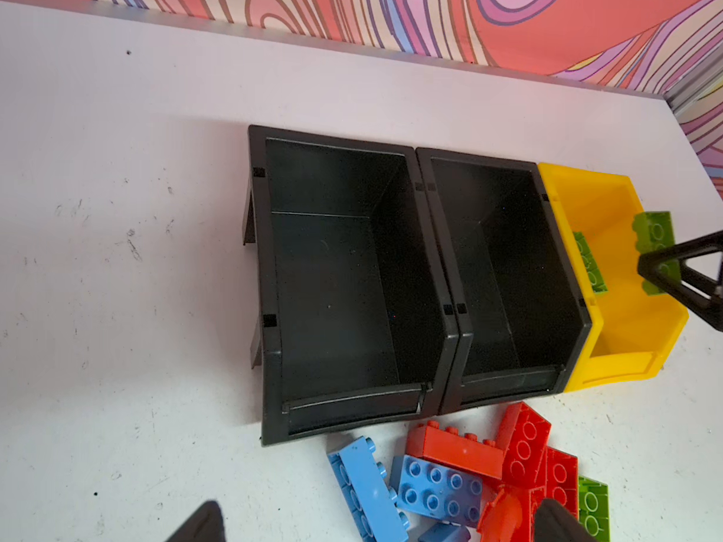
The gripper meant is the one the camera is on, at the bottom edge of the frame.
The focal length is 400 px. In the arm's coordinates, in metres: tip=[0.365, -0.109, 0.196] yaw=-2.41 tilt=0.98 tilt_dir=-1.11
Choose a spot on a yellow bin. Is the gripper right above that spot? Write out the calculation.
Yellow bin: at (638, 322)
Going straight down, the gripper lands at: (269, 515)
Gap right in the image ≈ 0.330 m
Gap up in the image ≈ 0.155 m
Image right, in the arm's axes = (cos(yaw), sin(yaw)) = (cos(-2.41), sin(-2.41)) = (-0.744, -0.668)
Image up, in the arm's axes = (-sin(yaw), cos(yaw)) = (0.668, -0.744)
Move = gap right × image right + gap up × image up = 0.330 × (-0.744, -0.668) + 0.155 × (0.668, -0.744) = (-0.142, -0.336) m
New position = tip + move = (0.365, -0.109) + (-0.142, -0.336) = (0.223, -0.445) m
Length of the move = √((-0.142)² + (-0.336)²) = 0.365 m
Lined up (within 0.02 m)? 0.365 ≥ 0.02, so no
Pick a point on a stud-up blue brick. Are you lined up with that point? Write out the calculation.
Stud-up blue brick: at (382, 523)
Going straight down, the gripper lands at: (269, 515)
Gap right in the image ≈ 0.067 m
Gap up in the image ≈ -0.005 m
Image right, in the arm's axes = (cos(yaw), sin(yaw)) = (cos(-2.41), sin(-2.41)) = (-0.744, -0.668)
Image up, in the arm's axes = (-sin(yaw), cos(yaw)) = (0.668, -0.744)
Move = gap right × image right + gap up × image up = 0.067 × (-0.744, -0.668) + (-0.005) × (0.668, -0.744) = (-0.053, -0.041) m
New position = tip + move = (0.365, -0.109) + (-0.053, -0.041) = (0.312, -0.150) m
Length of the move = √((-0.053)² + (-0.041)²) = 0.067 m
Lined up (within 0.02 m)? 0.067 ≥ 0.02, so no
